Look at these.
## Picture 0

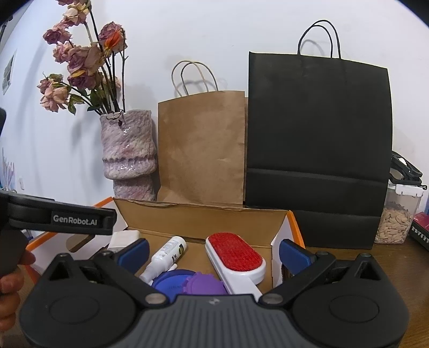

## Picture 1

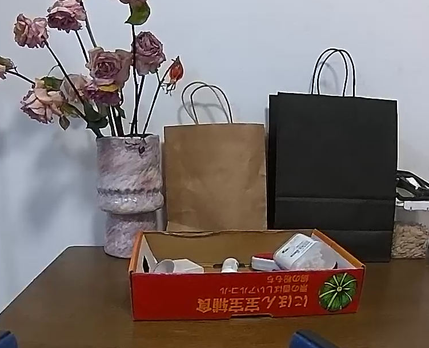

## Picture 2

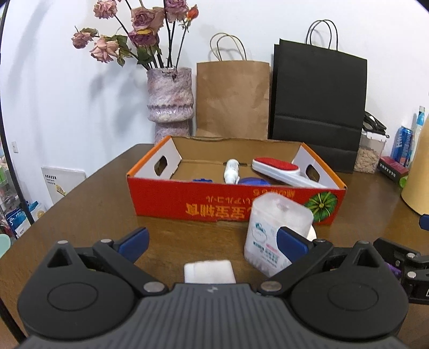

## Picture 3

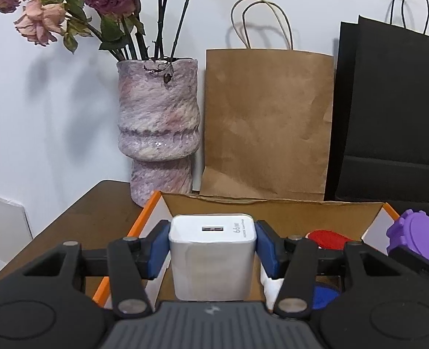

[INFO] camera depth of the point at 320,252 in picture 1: 591 mm
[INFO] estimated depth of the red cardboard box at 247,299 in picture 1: 554 mm
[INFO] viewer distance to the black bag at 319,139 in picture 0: 269 mm
